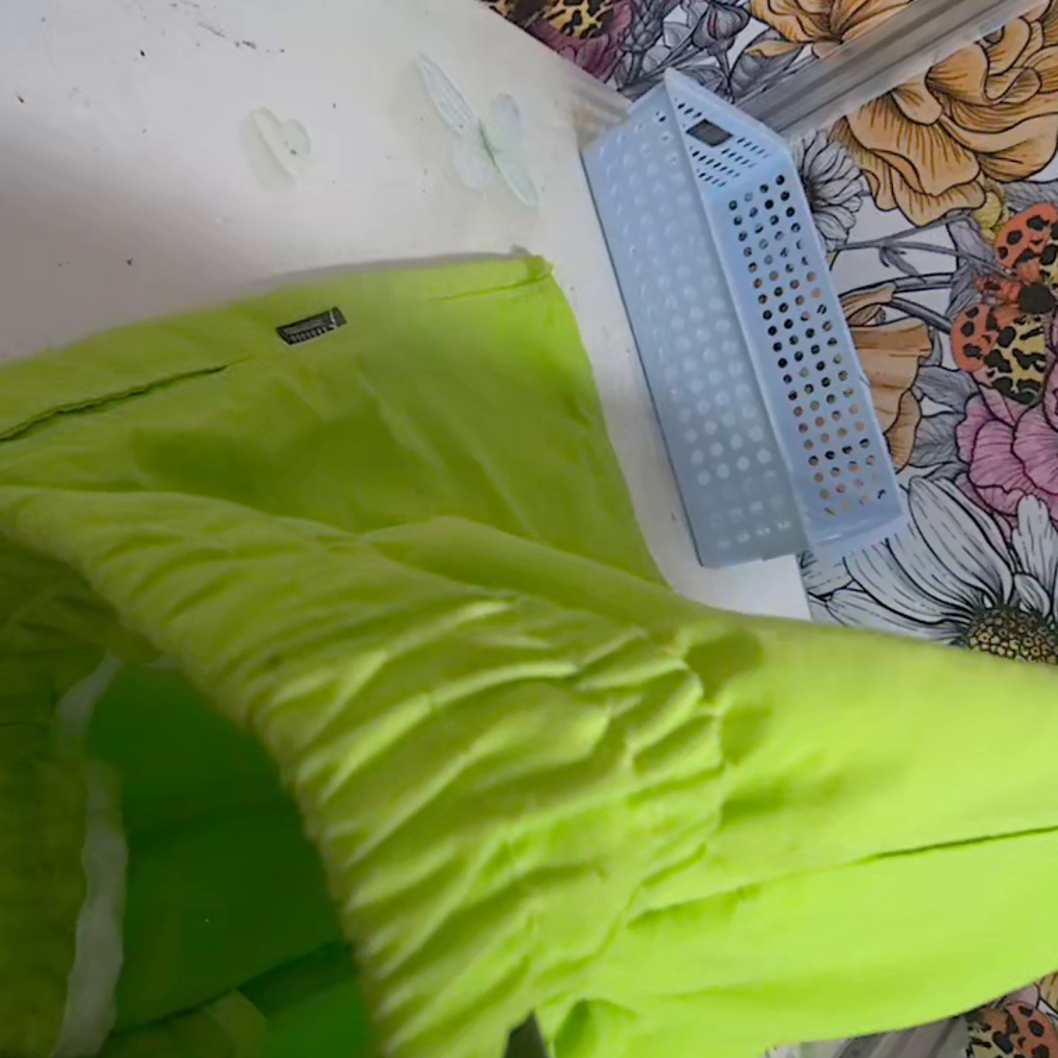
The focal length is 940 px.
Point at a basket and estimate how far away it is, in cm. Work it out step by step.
Position in the image: (696, 186)
Edges: (662, 83), (806, 549)
Span in pixels = √((806 - 662)² + (549 - 83)²) = 488 px
Real span ≈ 31.5 cm
Distance from the camera = focal length · real span / span in pixels = 940 · 31.5 / 488 = 60.7 cm
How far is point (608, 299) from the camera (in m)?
0.68
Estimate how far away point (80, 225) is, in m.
0.36
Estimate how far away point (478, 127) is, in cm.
60.9
